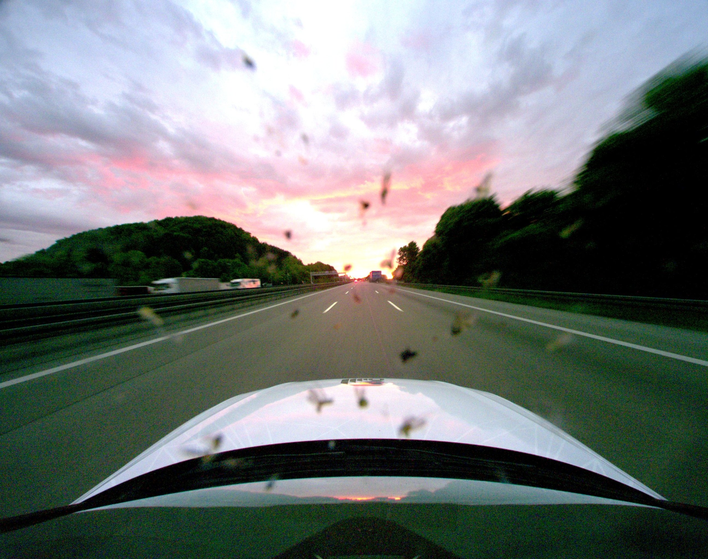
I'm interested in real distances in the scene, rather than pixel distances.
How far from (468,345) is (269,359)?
440 centimetres

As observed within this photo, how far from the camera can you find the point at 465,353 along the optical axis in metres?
5.41

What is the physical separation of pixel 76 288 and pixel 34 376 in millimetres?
37067

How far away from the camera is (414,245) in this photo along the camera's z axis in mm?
70920

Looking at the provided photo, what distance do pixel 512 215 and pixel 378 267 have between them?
42.5 meters

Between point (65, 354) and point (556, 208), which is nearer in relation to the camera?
point (65, 354)

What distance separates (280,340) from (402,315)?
5950 mm

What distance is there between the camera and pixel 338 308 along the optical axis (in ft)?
49.6

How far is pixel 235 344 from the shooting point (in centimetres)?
685

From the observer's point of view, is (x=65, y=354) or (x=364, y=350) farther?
(x=65, y=354)

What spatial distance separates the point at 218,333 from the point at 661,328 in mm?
12857

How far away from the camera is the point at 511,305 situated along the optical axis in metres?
14.2

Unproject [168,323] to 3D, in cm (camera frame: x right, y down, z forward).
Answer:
(-792, 188, 1102)

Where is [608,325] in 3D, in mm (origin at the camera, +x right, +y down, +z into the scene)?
(7497, 1411, 7951)

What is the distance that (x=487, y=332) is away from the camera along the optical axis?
24.7 ft

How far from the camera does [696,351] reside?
5129 mm

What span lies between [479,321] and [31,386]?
425 inches

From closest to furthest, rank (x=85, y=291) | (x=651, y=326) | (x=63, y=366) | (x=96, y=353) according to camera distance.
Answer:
(x=63, y=366), (x=96, y=353), (x=651, y=326), (x=85, y=291)

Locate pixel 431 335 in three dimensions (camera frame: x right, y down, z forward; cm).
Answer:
(200, 157, 735)

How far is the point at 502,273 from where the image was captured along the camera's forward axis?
82.6 feet

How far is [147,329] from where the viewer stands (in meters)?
9.32

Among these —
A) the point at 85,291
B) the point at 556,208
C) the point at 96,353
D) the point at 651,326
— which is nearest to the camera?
the point at 96,353

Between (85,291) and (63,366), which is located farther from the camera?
(85,291)
